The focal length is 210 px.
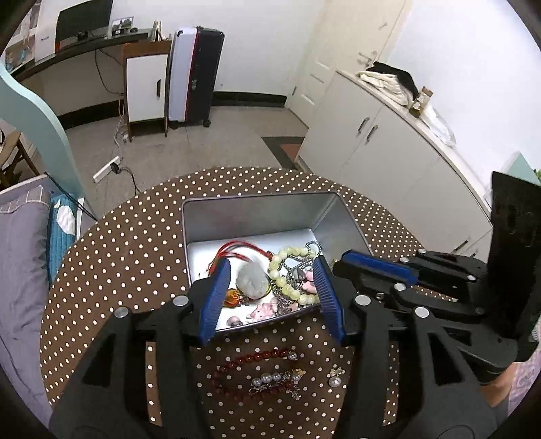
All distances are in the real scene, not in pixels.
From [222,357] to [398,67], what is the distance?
168.1 cm

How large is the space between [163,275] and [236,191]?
12.9 centimetres

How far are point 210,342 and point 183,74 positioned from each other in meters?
1.468

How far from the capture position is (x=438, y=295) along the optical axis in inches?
9.09

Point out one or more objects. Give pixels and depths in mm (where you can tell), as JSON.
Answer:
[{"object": "table", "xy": [111, 256], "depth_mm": 153}, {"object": "bead bracelet", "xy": [250, 368]}, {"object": "tin", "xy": [260, 216], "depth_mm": 186}]

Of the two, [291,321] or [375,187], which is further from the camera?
[375,187]

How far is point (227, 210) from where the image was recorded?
0.540ft

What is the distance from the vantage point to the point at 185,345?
5.4 centimetres

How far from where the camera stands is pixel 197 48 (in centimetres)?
96.9

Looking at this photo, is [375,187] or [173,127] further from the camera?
[173,127]

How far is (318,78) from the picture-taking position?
5.618ft

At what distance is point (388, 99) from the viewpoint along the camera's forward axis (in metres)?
0.851

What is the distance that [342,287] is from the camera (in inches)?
3.45

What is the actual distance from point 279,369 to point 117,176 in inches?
51.42

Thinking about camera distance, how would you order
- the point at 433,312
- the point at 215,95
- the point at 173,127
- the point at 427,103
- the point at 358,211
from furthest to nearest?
1. the point at 215,95
2. the point at 173,127
3. the point at 427,103
4. the point at 358,211
5. the point at 433,312

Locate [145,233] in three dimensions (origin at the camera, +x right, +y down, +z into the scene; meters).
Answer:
(-0.126, 0.024, 0.182)

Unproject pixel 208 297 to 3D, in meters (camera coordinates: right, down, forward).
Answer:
(-0.027, 0.037, 0.079)

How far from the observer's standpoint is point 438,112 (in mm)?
848
